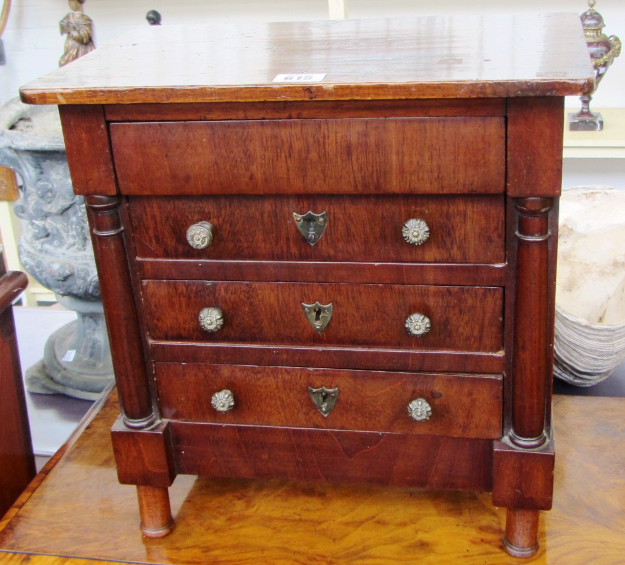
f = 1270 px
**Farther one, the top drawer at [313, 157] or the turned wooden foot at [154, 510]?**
I'd go with the turned wooden foot.

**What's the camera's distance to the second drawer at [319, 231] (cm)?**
109.4 cm or so.

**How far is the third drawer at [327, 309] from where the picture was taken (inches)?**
I'd estimate 44.2 in.

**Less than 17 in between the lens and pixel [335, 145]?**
nope

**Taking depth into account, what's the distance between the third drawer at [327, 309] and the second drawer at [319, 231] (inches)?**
Roughly 2.9 in in a straight line.

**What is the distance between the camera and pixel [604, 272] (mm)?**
Its depth is about 1440 mm.

